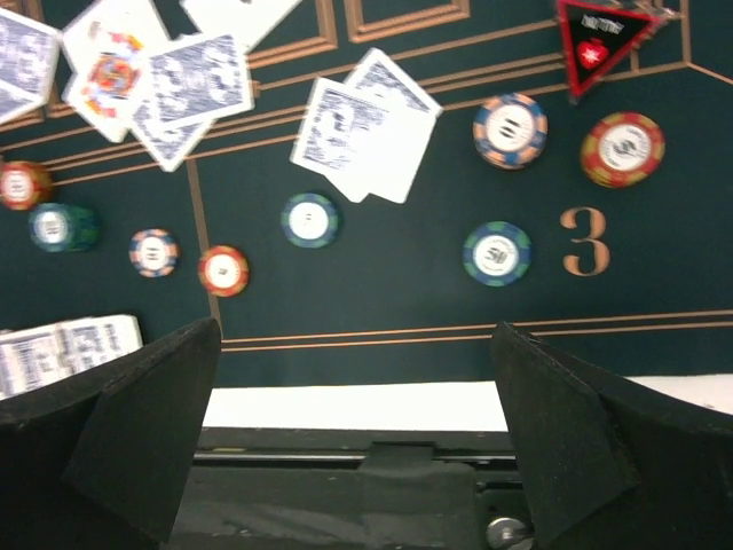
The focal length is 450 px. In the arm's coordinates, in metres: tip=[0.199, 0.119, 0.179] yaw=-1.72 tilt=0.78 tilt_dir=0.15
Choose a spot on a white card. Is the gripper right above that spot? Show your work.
White card: at (250, 20)
Going straight down, the gripper lands at: (428, 269)
Offset right in the image ≈ -0.134 m
Offset up in the image ≈ 0.180 m
Image right, in the arm's axes = (cos(yaw), sin(yaw)) = (cos(-1.72), sin(-1.72)) = (-0.149, -0.989)
Image up, in the arm's axes = (-sin(yaw), cos(yaw)) = (0.989, -0.149)
Move = offset right × image right + offset up × image up = -0.134 × (-0.149, -0.989) + 0.180 × (0.989, -0.149) = (0.198, 0.106) m
New position = tip + move = (0.199, 0.119) + (0.198, 0.106) = (0.397, 0.225) m
Distance to move = √(0.198² + 0.106²) = 0.225 m
Lined up (within 0.02 m)? 0.225 ≥ 0.02, so no
